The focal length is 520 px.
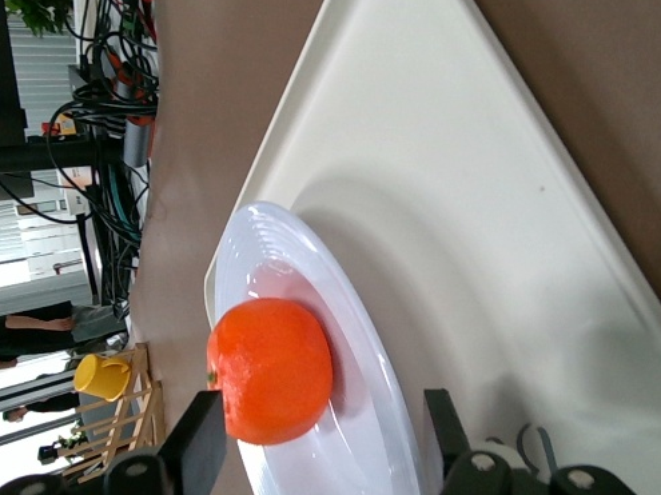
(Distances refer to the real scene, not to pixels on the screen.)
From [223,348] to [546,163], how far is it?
165 mm

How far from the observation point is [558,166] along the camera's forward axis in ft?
0.438

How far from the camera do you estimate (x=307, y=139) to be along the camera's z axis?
26.8 centimetres

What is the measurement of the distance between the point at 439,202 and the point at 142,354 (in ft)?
2.991

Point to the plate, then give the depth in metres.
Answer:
[367,434], 0.244 metres

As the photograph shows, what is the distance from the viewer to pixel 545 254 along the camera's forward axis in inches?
5.93

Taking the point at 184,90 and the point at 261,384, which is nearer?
the point at 261,384

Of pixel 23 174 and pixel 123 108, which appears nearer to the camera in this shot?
pixel 123 108

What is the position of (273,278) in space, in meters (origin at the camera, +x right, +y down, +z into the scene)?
(-0.030, 0.016, 0.273)

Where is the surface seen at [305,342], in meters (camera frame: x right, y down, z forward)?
(-0.012, 0.045, 0.248)

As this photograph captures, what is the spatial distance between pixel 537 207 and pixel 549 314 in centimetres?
3.3

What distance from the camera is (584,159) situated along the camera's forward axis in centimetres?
13.7

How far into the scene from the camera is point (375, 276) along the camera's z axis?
0.237 metres

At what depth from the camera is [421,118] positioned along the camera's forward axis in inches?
7.35

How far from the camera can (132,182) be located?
82.0cm

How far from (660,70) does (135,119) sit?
1.996 feet

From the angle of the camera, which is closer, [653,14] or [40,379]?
[653,14]

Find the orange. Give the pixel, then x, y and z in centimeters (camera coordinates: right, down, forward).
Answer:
(271, 371), at (-2.6, 5.5, 23.6)

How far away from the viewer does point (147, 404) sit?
0.926m
